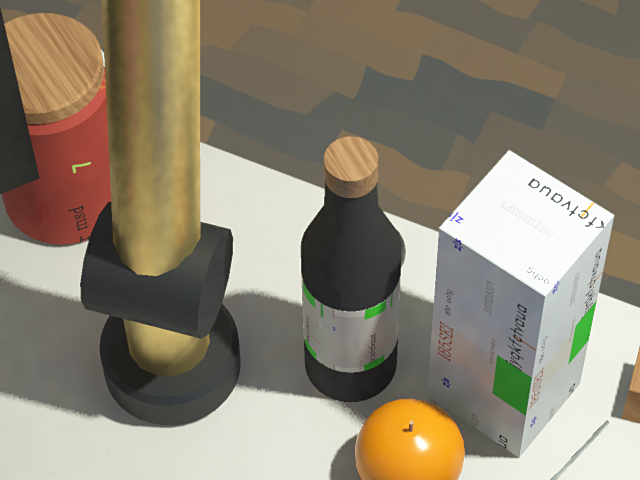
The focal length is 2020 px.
Compute the depth of the jar at 60,127 in camera coordinates. I need it in cm. Roughly 125 cm
The bottle at 350,280 from the box at 515,301, distance? I need it in cm. Roughly 10 cm
What's the camera's distance to the box at 515,301? I need it in cm. Roughly 113 cm
What's the depth to the spot at 607,277? I need it in cm. Roughly 231 cm
